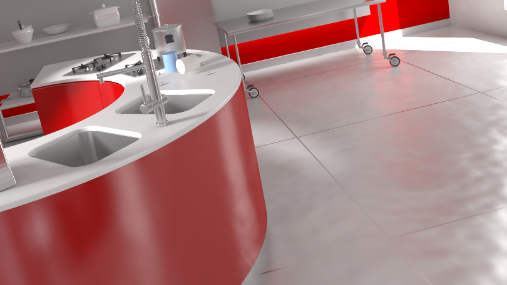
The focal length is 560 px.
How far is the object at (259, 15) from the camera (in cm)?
540.0
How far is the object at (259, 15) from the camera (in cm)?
540.3
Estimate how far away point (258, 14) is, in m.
5.388
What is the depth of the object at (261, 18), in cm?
540.7
